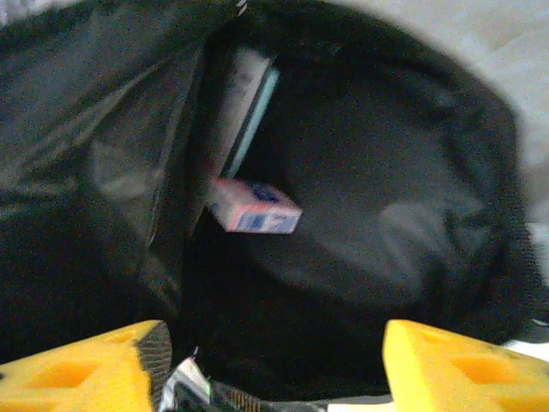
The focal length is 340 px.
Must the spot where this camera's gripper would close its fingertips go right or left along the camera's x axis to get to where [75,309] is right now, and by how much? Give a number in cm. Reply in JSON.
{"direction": "left", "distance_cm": 13.6}

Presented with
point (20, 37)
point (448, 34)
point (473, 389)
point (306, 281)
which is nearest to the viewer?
point (473, 389)

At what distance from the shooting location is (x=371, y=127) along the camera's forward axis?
0.275 metres

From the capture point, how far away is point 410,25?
0.936ft

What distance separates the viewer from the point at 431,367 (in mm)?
66

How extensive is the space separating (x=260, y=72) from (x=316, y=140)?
0.081 m

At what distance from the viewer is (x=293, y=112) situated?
1.061ft

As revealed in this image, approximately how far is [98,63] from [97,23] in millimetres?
25

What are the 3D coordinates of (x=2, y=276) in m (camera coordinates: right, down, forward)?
(-0.161, 0.040, 0.197)

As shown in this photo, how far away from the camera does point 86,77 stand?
0.674 feet

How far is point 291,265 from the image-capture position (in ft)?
1.106

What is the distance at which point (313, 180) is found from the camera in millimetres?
317

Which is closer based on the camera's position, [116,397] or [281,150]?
[116,397]

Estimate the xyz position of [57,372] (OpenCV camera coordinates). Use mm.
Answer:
(-45, 34, 69)

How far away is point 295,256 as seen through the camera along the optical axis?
0.334 m

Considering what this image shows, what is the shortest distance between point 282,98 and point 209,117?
0.259ft

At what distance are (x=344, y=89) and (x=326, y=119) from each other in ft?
0.100

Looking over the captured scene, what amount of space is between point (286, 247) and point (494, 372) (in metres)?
0.274

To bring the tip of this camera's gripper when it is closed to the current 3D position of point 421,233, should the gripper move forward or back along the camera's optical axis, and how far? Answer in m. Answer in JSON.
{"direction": "forward", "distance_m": 0.150}

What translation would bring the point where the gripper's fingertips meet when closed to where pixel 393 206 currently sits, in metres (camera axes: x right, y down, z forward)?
(0.091, -0.038, 0.166)

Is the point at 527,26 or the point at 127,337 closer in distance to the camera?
the point at 127,337

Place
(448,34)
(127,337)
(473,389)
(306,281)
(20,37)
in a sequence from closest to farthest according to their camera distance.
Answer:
(473,389) < (127,337) < (20,37) < (448,34) < (306,281)

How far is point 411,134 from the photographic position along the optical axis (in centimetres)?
25.1

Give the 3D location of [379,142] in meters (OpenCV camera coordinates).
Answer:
(0.084, -0.054, 0.270)

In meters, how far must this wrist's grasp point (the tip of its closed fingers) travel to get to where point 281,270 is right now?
0.253

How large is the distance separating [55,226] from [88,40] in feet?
0.388

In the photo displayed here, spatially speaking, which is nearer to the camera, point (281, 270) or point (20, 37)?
point (20, 37)
